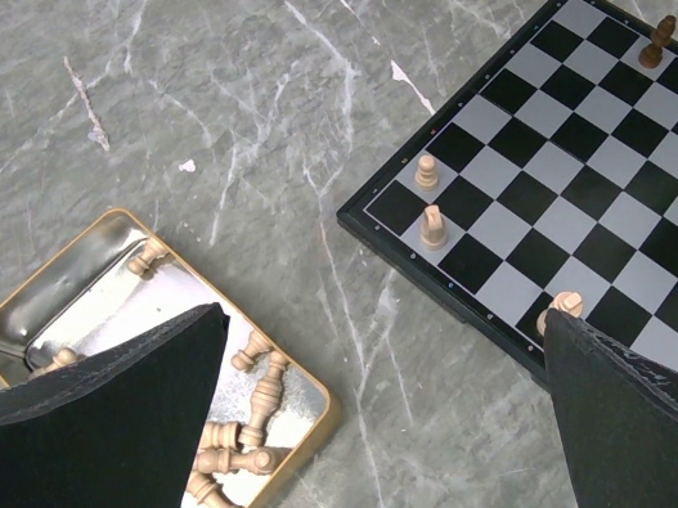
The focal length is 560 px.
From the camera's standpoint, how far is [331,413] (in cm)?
32.1

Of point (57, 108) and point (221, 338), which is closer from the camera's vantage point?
point (221, 338)

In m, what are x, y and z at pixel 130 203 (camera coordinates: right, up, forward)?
(-0.150, 0.037, 0.425)

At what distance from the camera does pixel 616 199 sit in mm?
361

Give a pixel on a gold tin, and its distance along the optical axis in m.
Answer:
[44,275], 0.368 m

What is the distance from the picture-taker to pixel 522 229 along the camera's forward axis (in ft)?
1.188

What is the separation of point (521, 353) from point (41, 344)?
1.022 ft

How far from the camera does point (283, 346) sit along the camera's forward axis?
37.0 cm

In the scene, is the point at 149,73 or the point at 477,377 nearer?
the point at 477,377

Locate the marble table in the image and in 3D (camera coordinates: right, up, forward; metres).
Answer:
(248, 98), at (-0.069, 0.122, 0.448)

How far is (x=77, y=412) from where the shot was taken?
89mm

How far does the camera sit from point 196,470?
1.110ft

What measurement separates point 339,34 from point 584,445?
420 mm

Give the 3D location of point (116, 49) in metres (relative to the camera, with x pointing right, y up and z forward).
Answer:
(-0.182, 0.169, 0.481)

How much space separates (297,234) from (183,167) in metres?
0.105

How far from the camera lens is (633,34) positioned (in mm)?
411

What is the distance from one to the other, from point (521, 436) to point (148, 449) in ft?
0.902

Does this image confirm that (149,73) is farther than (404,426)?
Yes

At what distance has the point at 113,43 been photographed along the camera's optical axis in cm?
48.4
